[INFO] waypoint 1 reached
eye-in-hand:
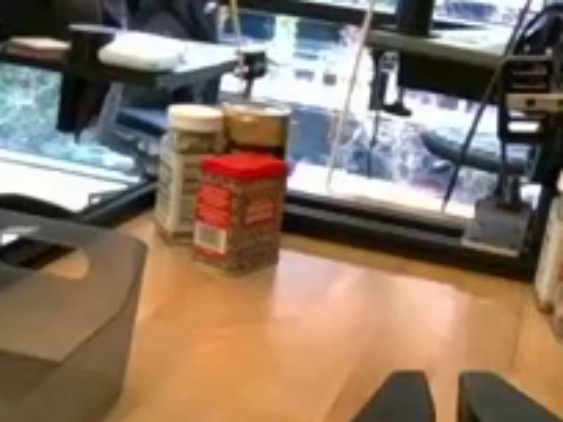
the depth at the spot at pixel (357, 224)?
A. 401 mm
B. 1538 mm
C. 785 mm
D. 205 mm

C

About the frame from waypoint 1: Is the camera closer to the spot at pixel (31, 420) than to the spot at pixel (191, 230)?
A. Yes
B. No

A

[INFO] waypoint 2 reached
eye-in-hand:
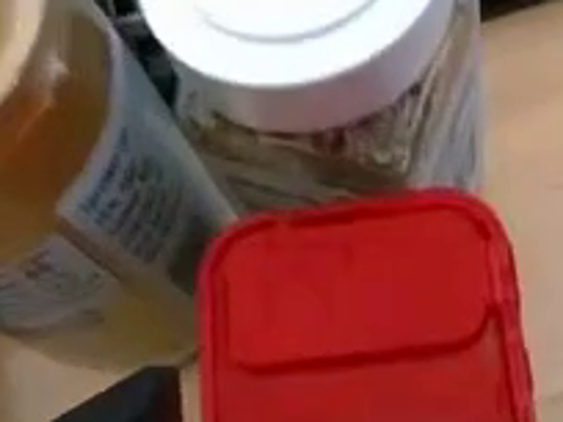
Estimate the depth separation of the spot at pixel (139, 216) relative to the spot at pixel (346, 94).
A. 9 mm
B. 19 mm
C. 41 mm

C

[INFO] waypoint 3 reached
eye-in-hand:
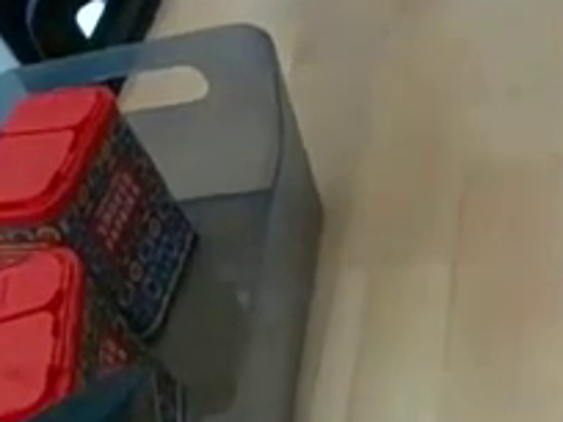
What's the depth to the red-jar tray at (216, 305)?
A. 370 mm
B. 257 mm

A

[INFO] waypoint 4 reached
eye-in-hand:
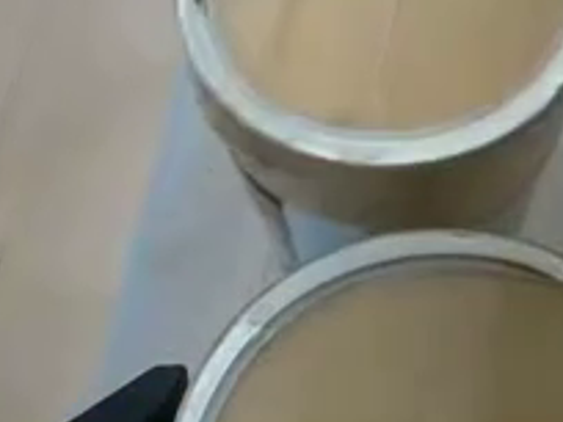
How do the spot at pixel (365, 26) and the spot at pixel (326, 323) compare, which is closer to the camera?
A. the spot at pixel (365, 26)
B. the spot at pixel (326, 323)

B

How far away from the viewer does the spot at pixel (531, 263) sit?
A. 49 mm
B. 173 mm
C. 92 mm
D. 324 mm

C

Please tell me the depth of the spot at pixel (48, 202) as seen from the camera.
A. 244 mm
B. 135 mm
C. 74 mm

A

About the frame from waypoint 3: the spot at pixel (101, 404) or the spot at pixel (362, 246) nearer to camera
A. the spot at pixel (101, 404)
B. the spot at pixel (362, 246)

A

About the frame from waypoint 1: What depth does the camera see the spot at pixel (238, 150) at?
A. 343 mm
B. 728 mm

B

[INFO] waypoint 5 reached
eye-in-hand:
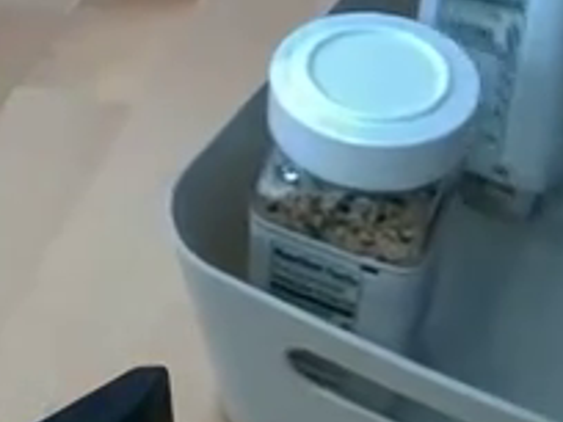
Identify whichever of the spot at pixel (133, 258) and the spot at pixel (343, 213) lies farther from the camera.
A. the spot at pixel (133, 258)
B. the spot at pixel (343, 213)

A

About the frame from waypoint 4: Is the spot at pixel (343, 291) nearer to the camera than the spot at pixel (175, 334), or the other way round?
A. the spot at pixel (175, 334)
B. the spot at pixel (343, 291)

B

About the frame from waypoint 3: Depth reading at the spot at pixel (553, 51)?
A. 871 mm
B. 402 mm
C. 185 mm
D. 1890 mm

B

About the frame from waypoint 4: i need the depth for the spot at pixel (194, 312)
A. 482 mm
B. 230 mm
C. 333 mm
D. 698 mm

B

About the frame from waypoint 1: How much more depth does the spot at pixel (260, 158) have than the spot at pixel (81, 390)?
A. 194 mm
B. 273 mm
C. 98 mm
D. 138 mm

B

